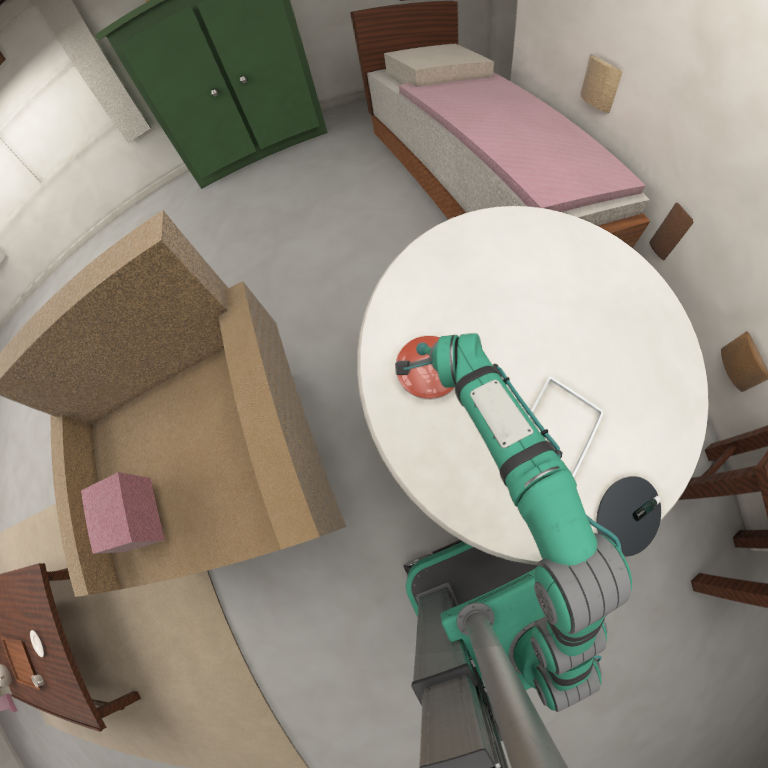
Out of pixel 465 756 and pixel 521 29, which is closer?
pixel 465 756

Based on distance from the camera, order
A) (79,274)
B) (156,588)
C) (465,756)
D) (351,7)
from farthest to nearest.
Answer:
(351,7) > (156,588) > (79,274) > (465,756)

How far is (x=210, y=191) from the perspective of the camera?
8.294 feet

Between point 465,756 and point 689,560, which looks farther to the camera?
point 689,560

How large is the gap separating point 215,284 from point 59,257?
386.1 cm

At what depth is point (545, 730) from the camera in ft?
0.68

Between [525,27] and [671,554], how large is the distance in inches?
129.76

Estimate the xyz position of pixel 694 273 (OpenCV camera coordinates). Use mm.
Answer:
(1649, -587, 1234)

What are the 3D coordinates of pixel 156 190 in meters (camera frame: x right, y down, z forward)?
(-2.454, -2.087, 2.736)

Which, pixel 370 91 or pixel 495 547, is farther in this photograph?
pixel 370 91

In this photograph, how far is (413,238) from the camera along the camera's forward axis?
203.5 centimetres

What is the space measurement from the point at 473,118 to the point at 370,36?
1228mm

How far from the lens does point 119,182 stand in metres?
2.42

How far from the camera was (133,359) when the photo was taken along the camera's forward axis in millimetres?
1066

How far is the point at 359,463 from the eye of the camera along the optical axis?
1634 mm

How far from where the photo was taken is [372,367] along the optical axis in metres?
0.98

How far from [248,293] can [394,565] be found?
1.33 meters

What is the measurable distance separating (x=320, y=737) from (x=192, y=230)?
3.65 meters

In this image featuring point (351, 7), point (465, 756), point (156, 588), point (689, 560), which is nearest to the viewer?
point (465, 756)

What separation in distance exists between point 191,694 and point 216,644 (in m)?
0.52

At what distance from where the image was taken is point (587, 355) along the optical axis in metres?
0.91

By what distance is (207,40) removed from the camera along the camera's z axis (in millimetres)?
1357

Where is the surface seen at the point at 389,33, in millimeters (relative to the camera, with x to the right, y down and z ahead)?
(40, -2536, 1567)
